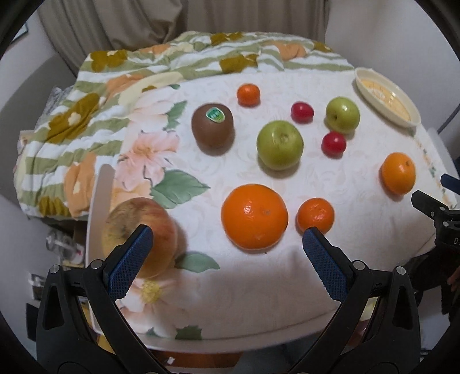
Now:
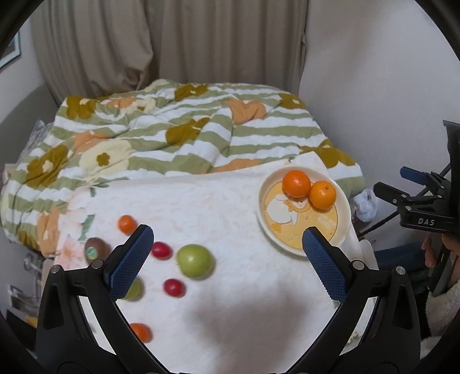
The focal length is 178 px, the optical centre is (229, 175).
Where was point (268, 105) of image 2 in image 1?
[306, 47]
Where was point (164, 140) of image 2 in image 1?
[219, 69]
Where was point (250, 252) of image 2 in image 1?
[371, 121]
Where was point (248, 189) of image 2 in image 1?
[343, 81]
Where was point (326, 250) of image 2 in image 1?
on the gripper
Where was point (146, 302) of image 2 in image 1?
[307, 172]
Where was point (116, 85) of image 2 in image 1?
[142, 39]
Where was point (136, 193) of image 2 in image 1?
[240, 77]
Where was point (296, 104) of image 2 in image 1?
[328, 50]
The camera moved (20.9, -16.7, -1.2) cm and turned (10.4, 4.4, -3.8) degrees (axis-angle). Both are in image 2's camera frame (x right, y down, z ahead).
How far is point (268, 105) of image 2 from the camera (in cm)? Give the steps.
In image 1: (306, 47)
Lens distortion: too large to triangulate
Depth by eye ≈ 92.7 cm
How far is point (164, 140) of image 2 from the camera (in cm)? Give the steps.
In image 1: (219, 69)
Lens distortion: too large to triangulate
Depth by eye ≈ 70.2 cm
